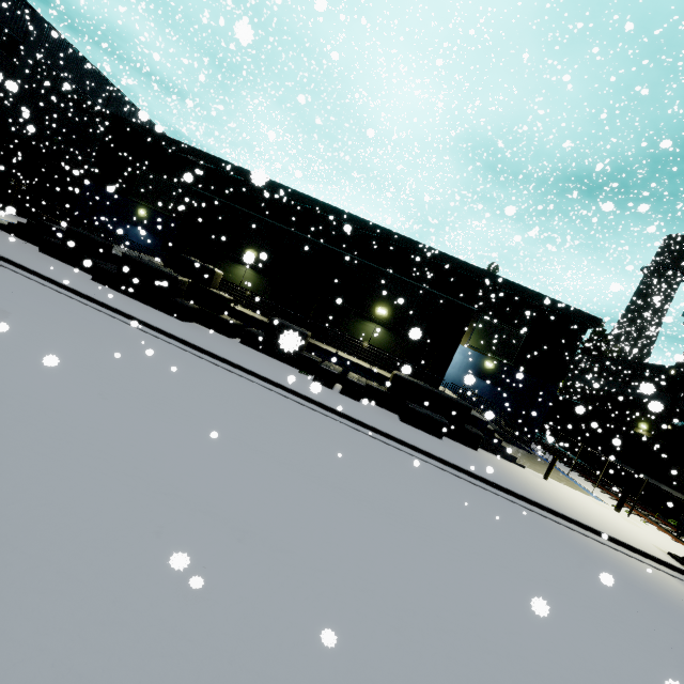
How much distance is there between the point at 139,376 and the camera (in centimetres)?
871

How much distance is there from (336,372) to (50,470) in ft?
37.6

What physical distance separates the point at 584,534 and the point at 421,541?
856 cm

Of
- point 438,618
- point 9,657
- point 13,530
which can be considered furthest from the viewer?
point 438,618

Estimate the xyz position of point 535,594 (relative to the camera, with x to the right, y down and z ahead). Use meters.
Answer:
(3.84, 5.01, 6.77)

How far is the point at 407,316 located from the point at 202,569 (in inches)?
631

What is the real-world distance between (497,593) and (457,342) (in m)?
13.4

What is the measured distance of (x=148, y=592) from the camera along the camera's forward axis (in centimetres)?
360

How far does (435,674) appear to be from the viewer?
4.10 metres

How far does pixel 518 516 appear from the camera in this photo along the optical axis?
10695 mm

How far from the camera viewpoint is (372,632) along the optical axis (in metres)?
4.30

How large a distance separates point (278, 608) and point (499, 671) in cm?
315

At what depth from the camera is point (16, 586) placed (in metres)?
3.15

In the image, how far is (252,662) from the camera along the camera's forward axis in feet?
11.1

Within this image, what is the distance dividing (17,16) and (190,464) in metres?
38.6

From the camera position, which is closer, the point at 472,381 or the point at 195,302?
the point at 472,381

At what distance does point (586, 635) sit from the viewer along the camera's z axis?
6.18 m

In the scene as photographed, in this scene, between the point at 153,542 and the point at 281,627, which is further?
the point at 153,542

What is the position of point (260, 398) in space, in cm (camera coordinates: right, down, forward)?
(-265, 182, 1108)

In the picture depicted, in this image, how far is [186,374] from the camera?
33.7 feet

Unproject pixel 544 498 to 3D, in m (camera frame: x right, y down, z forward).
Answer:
(7.71, 5.96, 13.02)

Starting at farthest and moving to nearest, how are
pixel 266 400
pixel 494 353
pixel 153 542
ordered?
pixel 494 353, pixel 266 400, pixel 153 542

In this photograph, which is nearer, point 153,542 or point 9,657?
point 9,657
